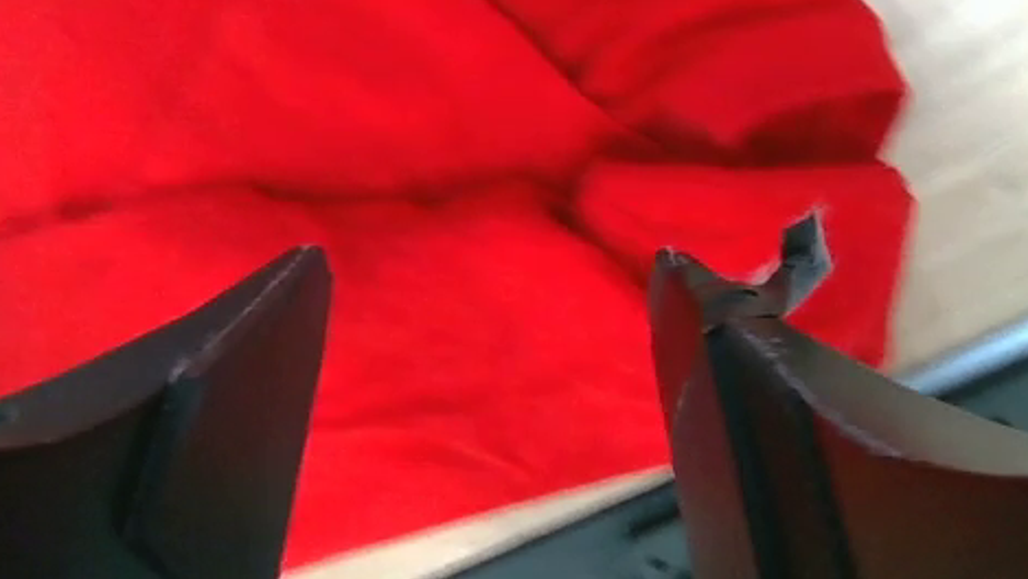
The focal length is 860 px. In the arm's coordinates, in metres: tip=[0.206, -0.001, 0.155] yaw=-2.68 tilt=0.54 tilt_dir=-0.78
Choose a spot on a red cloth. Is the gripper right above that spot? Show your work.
Red cloth: pixel (334, 14)
Spot straight below the gripper: (572, 70)
Offset right in the picture ≈ -0.079 m
Offset up in the picture ≈ 0.015 m
Picture right, in the arm's axes = (cos(yaw), sin(yaw)) = (cos(-2.68), sin(-2.68)) = (-0.895, -0.445)
Picture up, in the arm's axes = (-sin(yaw), cos(yaw)) = (0.445, -0.895)
Move = offset right × picture right + offset up × picture up = -0.079 × (-0.895, -0.445) + 0.015 × (0.445, -0.895) = (0.077, 0.022) m
Goal = tip + move = (0.206, -0.001) + (0.077, 0.022) = (0.283, 0.021) m
Length of the move = √(0.077² + 0.022²) = 0.080 m
Lined up (within 0.02 m)? 0.080 ≥ 0.02, so no
